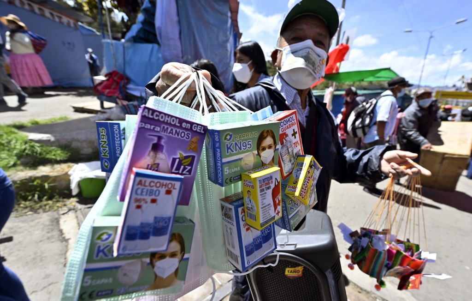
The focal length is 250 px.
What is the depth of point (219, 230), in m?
0.671
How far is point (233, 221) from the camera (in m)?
0.609
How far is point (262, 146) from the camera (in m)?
0.659
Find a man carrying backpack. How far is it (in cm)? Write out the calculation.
Location: (384, 120)
Edges: (365, 191), (396, 77)
Apparent size = √((396 - 365)² + (191 - 77)²) = 118 px
Physical size ≈ 165.0 cm
Distance from the camera = focal length × physical size / apparent size = 250 × 165.0 / 118 = 349.6 cm
